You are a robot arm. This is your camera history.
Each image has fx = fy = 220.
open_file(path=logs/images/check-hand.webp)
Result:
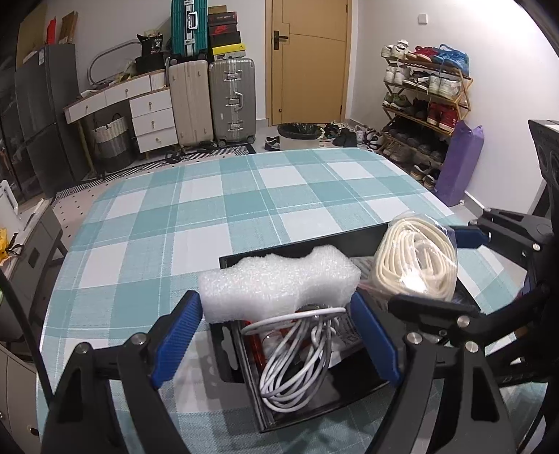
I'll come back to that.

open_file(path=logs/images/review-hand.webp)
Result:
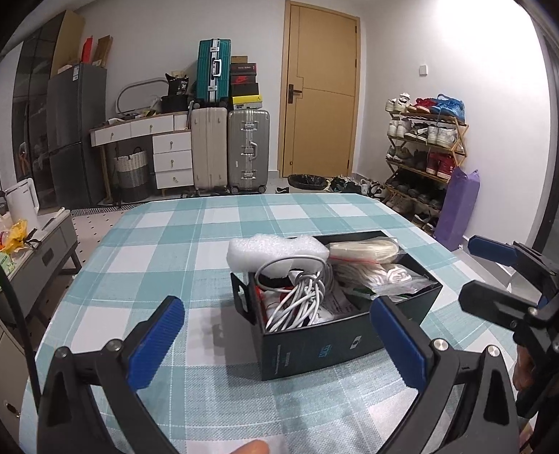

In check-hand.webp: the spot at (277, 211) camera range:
31.8 cm
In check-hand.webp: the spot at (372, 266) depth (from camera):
13.8 cm
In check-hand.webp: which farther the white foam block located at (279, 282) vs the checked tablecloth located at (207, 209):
The checked tablecloth
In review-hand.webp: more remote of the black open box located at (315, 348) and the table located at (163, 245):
The table
